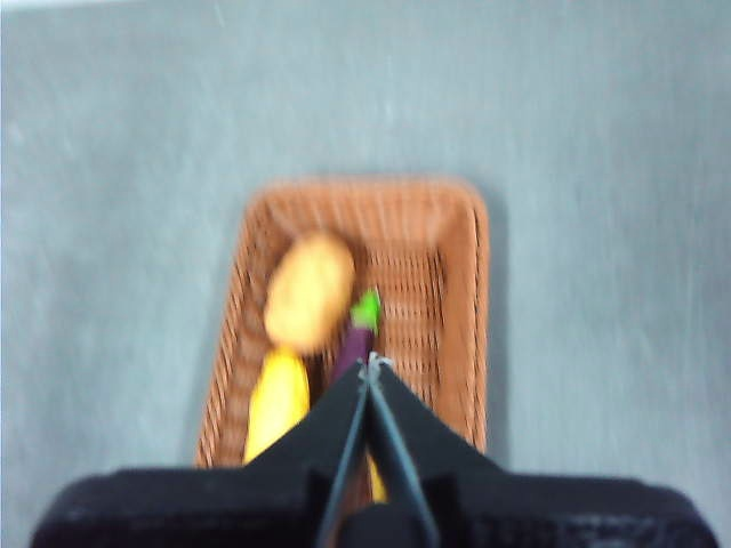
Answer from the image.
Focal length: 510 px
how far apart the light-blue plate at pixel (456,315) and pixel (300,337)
light-blue plate not visible
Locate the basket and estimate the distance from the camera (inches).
(463,297), 14.9 in
